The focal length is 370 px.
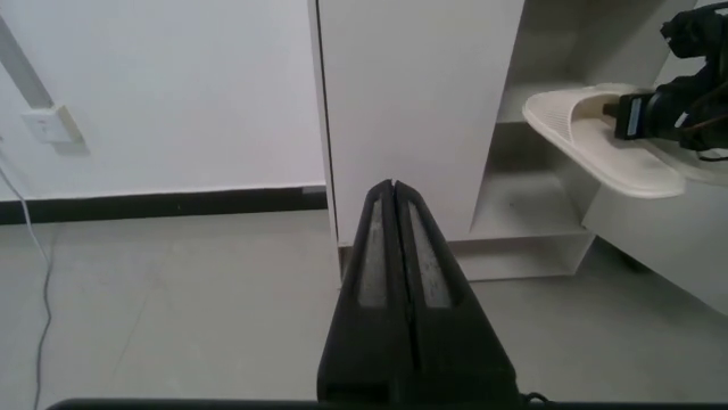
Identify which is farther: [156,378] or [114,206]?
[114,206]

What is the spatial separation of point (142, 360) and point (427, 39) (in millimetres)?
676

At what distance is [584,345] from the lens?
2.164 feet

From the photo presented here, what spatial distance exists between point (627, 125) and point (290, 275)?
23.89 inches

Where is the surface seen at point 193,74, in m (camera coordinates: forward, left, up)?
(0.681, 0.307, 0.247)

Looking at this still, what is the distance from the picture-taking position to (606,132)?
1.321ft

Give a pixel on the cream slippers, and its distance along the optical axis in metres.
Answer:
[602,136], 0.400 metres

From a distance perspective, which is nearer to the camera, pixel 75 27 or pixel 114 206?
pixel 75 27

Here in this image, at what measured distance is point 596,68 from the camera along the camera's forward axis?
0.604 m

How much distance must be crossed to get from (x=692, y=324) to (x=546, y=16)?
0.636 m

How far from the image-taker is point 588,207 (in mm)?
638

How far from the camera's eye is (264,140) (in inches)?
30.25

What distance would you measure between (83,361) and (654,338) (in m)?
1.022

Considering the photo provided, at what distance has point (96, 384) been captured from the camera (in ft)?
1.976

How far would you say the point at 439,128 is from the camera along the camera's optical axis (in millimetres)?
513

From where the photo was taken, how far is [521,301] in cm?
72.4

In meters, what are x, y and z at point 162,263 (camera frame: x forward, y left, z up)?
(0.772, 0.415, -0.116)

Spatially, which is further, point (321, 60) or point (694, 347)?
point (694, 347)
